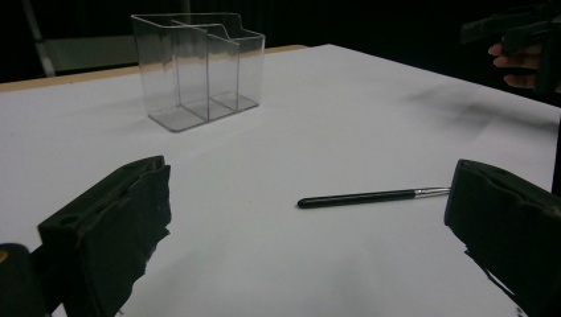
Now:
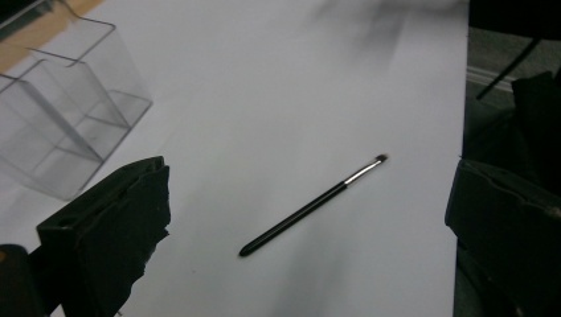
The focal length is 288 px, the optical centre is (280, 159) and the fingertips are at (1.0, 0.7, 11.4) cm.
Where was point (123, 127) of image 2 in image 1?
[231, 109]
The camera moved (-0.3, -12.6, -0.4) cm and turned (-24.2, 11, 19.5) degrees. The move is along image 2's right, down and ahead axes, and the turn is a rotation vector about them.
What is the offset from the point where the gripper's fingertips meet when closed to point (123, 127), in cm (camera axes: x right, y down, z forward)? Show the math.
In image 1: (231, 109)
Lens distortion: small
With the camera's turn undone = (231, 109) rotated by (24.2, -11, -19.5) degrees = (115, -4)
Disparity in y = -4 - 127 = -131 px
Pixels from centre = -4 - 159 = -163 px
Depth = (focal length * move down - pixels from centre * move ahead) / disparity = (288 * (-12.6) - (-163) * (-0.4)) / (-131) = (-3628.8 - 65.2) / (-131) = -3694 / (-131) = 28.2 cm
Right of the camera = (x - centre x) * depth / focal length = (123 - 280) * 28.2 / 288 = -15.4 cm
Down from the camera = (y - centre y) * depth / focal length = (127 - 159) * 28.2 / 288 = -3.1 cm
From the fingertips = (right, down, depth) - fingertips = (-15.4, -3.1, 28.2) - (1.0, 0.7, 11.4) = (-16.4, -3.8, 16.8) cm
Would closing now pinch that exact spot? no
